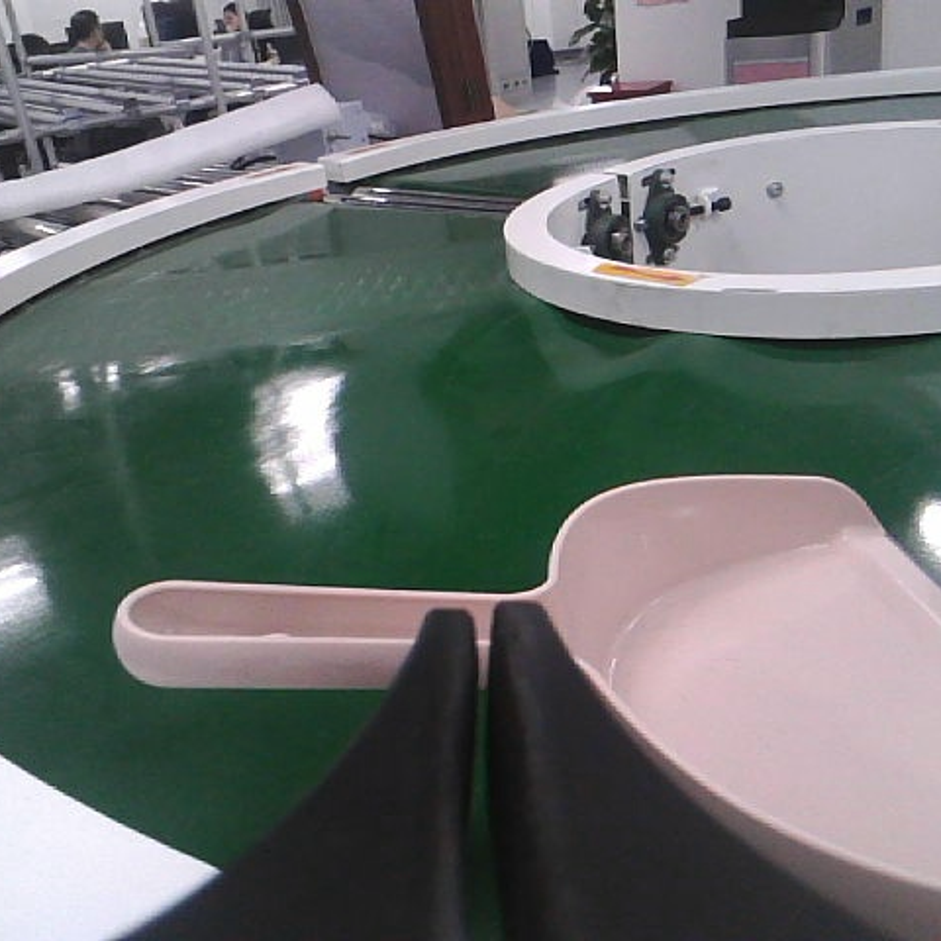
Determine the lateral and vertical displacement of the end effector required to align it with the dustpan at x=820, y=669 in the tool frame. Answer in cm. 12.4 centimetres to the right, 13.7 centimetres down
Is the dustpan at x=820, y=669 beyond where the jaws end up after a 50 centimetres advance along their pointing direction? no
